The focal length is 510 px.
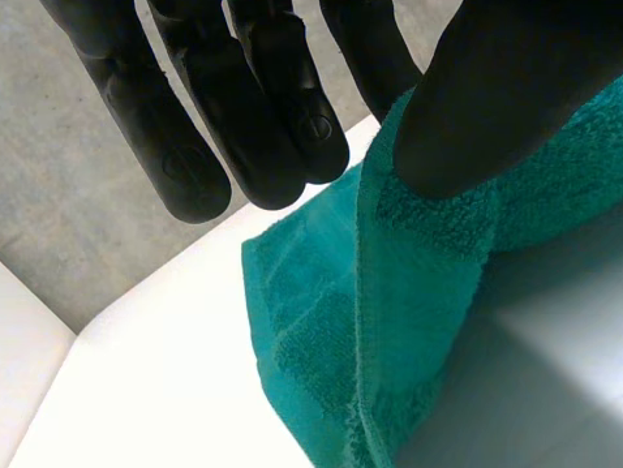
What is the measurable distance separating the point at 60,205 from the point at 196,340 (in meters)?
0.33

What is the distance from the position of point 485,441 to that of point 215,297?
1.078ft

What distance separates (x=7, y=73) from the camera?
0.58 metres

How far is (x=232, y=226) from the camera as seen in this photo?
634 millimetres

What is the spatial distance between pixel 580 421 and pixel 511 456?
0.080 feet

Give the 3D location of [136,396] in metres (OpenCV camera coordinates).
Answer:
(-0.133, 0.123, 0.397)

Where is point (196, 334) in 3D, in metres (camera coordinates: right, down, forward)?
(-0.094, 0.082, 0.424)

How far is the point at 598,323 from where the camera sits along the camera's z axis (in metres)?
0.18

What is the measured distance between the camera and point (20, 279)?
0.65m

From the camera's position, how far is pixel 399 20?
64.1cm

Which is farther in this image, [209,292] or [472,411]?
[209,292]

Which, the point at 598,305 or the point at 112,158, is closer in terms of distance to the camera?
the point at 598,305

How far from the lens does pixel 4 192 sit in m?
0.62

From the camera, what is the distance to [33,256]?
646 mm

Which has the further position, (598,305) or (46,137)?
(46,137)

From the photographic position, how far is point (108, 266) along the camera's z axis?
2.186 feet

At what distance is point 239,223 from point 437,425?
0.46 metres

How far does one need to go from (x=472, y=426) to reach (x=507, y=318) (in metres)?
0.05

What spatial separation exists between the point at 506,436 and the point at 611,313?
0.06 meters

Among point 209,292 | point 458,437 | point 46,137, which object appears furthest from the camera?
point 46,137

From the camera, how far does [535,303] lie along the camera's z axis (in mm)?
205

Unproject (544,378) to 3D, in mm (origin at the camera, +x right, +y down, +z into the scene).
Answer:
(81, 51, 177)

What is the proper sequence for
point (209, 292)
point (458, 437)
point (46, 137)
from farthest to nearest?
point (46, 137) > point (209, 292) > point (458, 437)
